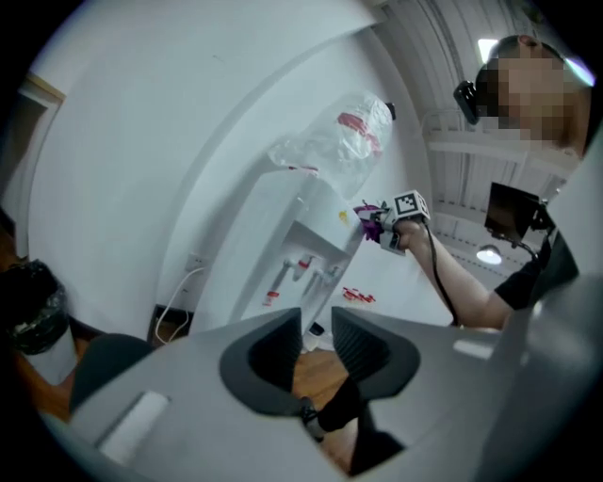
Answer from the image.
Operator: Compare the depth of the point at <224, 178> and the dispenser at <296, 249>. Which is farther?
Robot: The point at <224, 178>.
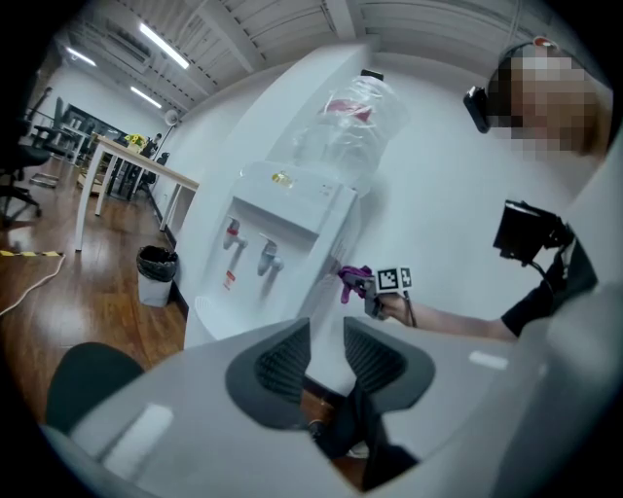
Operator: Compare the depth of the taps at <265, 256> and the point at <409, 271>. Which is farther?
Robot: The point at <409, 271>.
